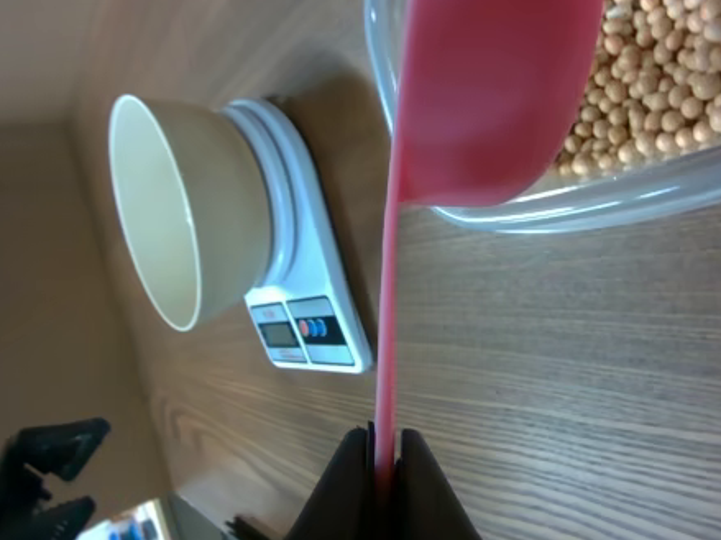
| nearest to cam (the surface at column 537, row 253|the surface at column 122, row 424) | The surface at column 537, row 253. |
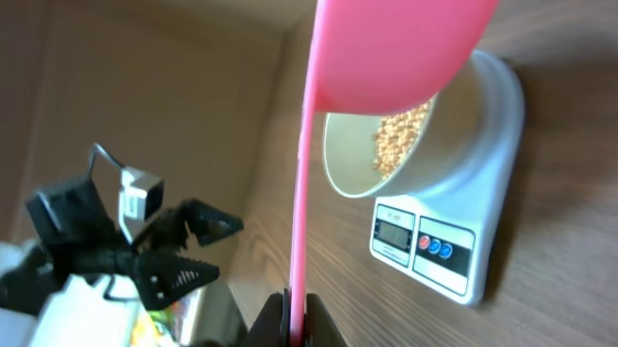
| nearest to cam (the surface at column 586, row 206|the surface at column 402, row 296) | The surface at column 586, row 206. |
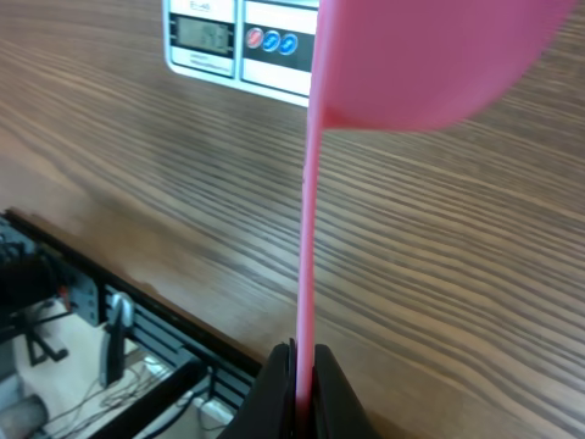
| nearest to cam (the surface at column 449, row 357|the surface at column 139, row 92) | The surface at column 449, row 357. |
